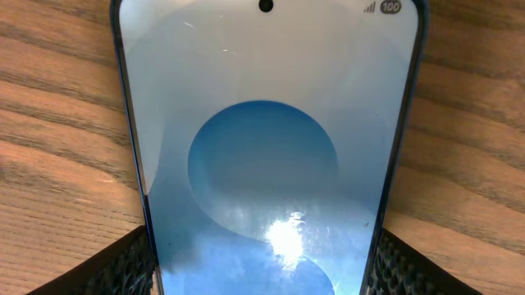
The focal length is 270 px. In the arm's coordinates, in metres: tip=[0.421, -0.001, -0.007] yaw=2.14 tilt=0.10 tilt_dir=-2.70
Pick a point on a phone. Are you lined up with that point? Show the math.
Phone: pixel (268, 82)
Going straight down, the gripper lands at: (261, 242)
Error right in the picture ≈ 0.002 m
Error up in the picture ≈ 0.057 m
Picture right, in the arm's axes = (cos(yaw), sin(yaw)) = (cos(2.14), sin(2.14)) = (-0.539, 0.842)
Picture up, in the arm's axes = (-sin(yaw), cos(yaw)) = (-0.842, -0.539)
Move = error right × picture right + error up × picture up = 0.002 × (-0.539, 0.842) + 0.057 × (-0.842, -0.539) = (-0.049, -0.029) m
Goal = tip + move = (0.421, -0.001) + (-0.049, -0.029) = (0.372, -0.030) m
Distance to move = √((-0.049)² + (-0.029)²) = 0.057 m
Lined up (within 0.02 m)? 0.057 ≥ 0.02, so no
